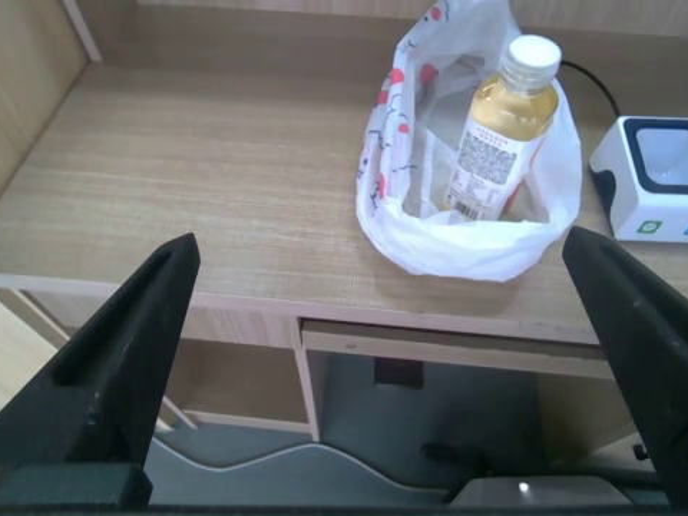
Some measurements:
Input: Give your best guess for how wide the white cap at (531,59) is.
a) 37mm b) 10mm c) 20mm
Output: a
